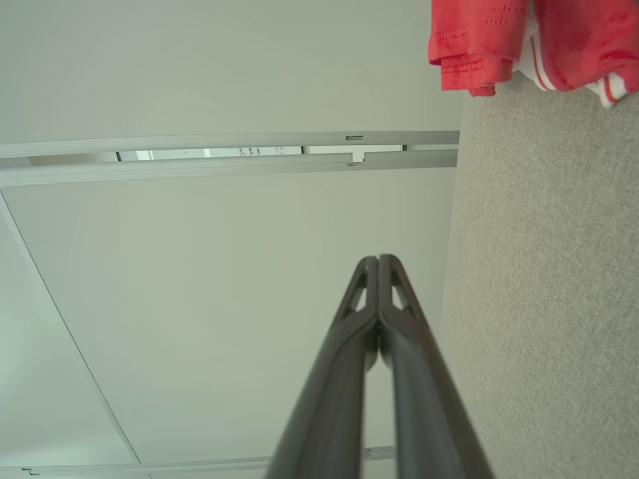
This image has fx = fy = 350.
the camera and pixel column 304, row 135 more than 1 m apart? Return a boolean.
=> false
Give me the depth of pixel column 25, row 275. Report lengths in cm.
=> Approximately 89.2 cm.
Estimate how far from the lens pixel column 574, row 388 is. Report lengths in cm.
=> Roughly 18.3 cm.
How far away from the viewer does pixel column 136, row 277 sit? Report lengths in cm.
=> I'd say 88.8 cm.
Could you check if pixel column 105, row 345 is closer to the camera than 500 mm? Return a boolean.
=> false
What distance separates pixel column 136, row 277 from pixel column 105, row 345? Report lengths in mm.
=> About 249 mm, straight-line.
